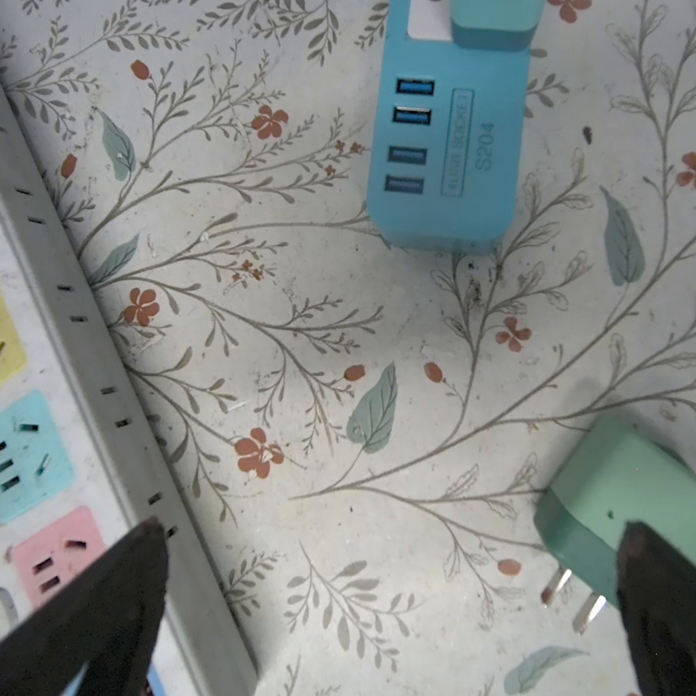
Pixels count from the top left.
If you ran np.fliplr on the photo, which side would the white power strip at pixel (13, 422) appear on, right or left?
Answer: right
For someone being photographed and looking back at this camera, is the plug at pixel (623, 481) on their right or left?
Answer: left
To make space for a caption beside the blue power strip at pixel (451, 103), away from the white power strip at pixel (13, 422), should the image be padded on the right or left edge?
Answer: right
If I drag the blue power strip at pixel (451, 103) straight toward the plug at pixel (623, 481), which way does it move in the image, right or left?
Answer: right
